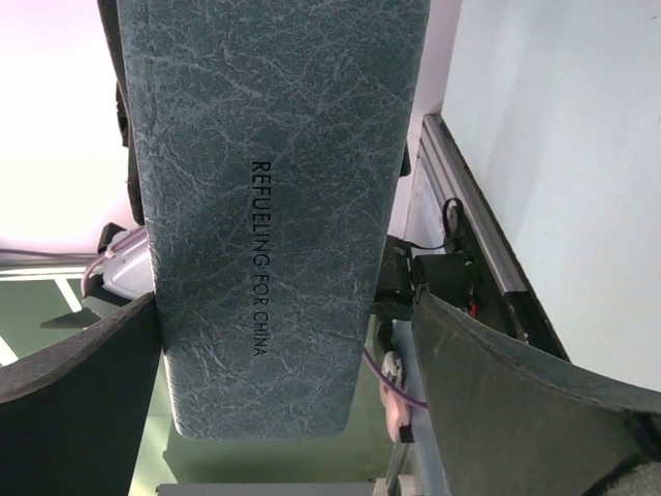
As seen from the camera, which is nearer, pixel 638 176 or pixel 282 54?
pixel 282 54

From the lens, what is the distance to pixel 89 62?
609mm

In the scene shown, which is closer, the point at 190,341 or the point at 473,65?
the point at 190,341

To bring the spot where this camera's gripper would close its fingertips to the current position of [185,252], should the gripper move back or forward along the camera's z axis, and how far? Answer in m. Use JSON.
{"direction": "back", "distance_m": 0.032}

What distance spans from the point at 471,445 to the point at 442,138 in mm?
614

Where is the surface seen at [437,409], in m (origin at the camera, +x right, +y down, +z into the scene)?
(0.029, 0.044, 0.124)

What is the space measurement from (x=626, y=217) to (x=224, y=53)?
27.7 cm

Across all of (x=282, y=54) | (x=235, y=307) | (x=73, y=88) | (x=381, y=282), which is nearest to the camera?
(x=282, y=54)

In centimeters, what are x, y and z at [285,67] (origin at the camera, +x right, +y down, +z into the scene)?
(-1.0, -4.0, 9.8)

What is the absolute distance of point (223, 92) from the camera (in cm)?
9.9

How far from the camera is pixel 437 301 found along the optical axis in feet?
0.430

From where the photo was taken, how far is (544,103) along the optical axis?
0.374 m

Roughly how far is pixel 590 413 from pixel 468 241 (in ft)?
1.569

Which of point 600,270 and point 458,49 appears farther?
point 458,49

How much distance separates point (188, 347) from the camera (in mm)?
132

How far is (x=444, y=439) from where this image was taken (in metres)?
0.119

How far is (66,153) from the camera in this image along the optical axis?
70.8cm

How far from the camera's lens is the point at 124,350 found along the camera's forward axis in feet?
0.342

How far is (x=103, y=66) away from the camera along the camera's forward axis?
61.2cm

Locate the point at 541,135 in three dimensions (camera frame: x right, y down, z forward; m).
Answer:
(0.173, -0.092, 0.380)

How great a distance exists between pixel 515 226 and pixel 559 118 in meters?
0.111

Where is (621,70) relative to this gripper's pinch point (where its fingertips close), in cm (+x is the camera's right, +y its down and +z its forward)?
(19.0, -12.5, 13.4)

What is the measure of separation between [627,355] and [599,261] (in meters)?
0.062

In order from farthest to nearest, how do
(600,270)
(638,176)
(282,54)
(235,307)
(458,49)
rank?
(458,49)
(600,270)
(638,176)
(235,307)
(282,54)

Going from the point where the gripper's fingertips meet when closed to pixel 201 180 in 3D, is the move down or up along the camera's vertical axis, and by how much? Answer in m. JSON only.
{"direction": "up", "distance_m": 0.034}

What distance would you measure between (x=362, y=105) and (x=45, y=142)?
76.7 cm

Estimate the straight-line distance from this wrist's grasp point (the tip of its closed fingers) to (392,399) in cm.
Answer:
82.5
